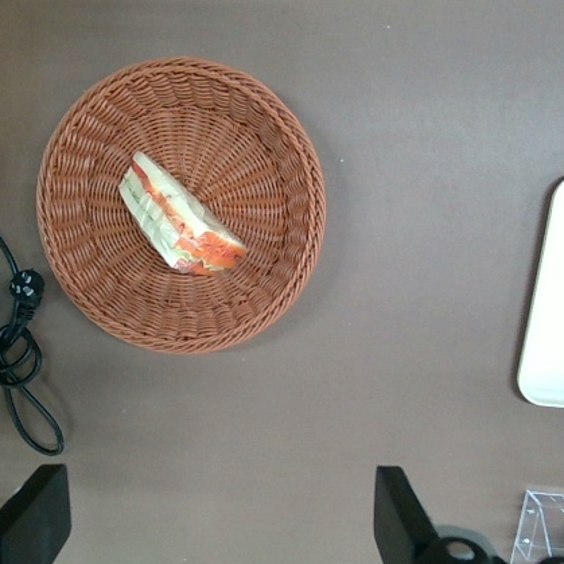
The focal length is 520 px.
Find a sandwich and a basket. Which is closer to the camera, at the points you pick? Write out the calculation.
Sandwich: at (177, 224), depth: about 46.1 cm
Basket: at (98, 154), depth: about 54.9 cm
Depths: 46.1 < 54.9
Closer: sandwich
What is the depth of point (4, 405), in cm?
62.7
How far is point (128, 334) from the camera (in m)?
0.55
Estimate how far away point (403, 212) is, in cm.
56.8
